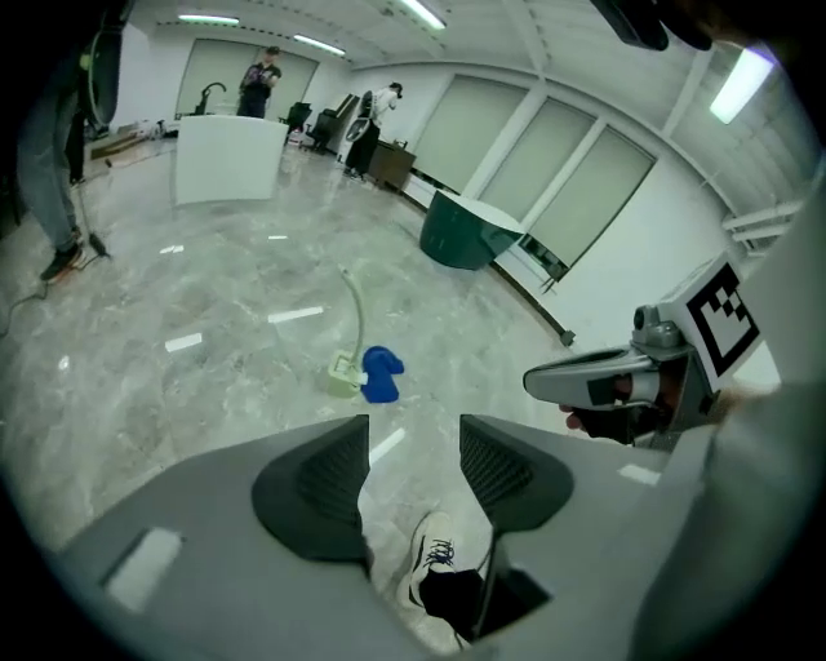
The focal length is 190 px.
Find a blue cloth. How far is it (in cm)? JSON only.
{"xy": [380, 362], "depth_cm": 64.2}
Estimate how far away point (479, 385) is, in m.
0.879
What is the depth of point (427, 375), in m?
0.780
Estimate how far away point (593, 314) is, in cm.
192.5
